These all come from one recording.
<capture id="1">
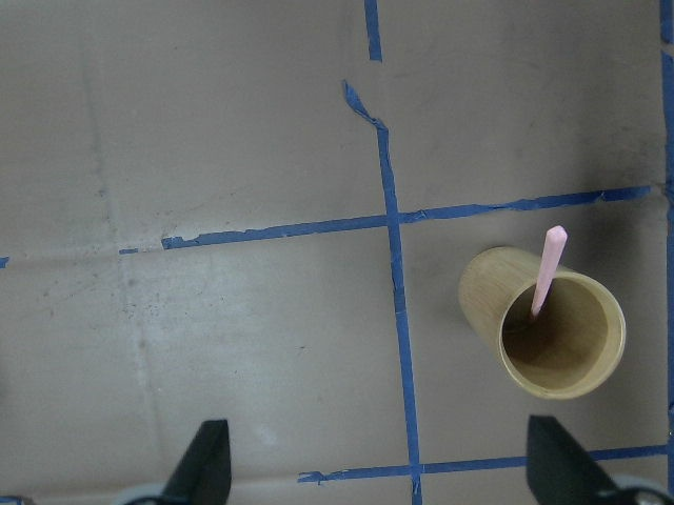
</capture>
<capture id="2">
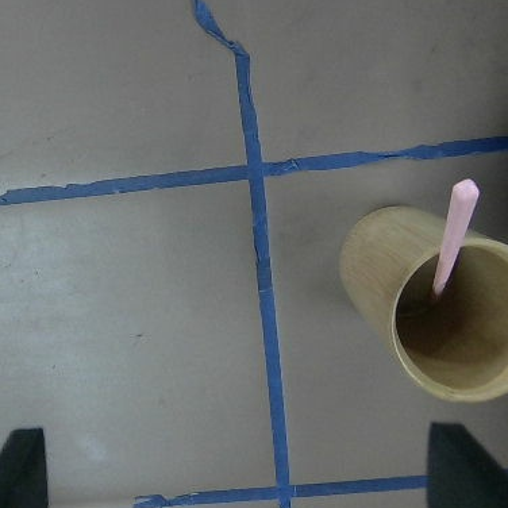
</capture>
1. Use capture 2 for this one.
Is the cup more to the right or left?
right
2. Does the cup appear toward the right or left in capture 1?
right
